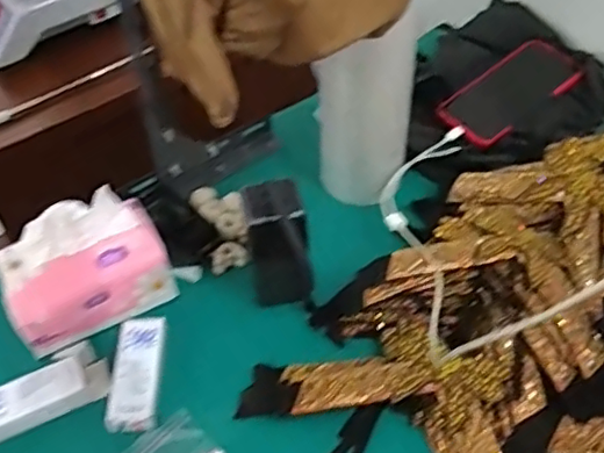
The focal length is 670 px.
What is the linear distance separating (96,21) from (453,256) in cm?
67.0

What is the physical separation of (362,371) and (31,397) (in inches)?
11.60

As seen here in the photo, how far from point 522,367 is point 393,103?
0.28 m

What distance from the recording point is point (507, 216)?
648mm

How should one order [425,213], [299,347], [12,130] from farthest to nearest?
[12,130], [425,213], [299,347]

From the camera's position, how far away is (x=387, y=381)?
57.7cm

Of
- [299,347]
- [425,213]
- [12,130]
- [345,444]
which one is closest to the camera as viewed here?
[345,444]

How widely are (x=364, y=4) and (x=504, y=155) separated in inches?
12.77

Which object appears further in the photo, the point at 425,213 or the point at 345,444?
the point at 425,213

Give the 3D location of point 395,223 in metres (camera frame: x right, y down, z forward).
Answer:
(0.093, -0.003, 0.669)

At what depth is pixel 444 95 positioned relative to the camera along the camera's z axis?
0.76m

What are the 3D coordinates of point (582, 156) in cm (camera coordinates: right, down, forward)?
(26.1, -6.5, 62.9)

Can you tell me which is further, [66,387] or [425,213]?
[425,213]

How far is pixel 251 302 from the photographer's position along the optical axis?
66.6 centimetres

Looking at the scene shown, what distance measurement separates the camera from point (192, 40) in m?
0.44

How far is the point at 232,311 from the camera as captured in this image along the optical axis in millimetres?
663

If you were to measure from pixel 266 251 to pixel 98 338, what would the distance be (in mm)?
192

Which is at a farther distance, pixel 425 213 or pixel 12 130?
pixel 12 130

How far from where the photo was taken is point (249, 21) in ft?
1.58

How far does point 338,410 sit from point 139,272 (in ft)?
0.72

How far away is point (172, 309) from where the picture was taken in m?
0.67

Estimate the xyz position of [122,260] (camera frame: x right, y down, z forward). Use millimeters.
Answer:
(-166, 32, 617)

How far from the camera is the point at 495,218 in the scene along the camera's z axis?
0.65 m
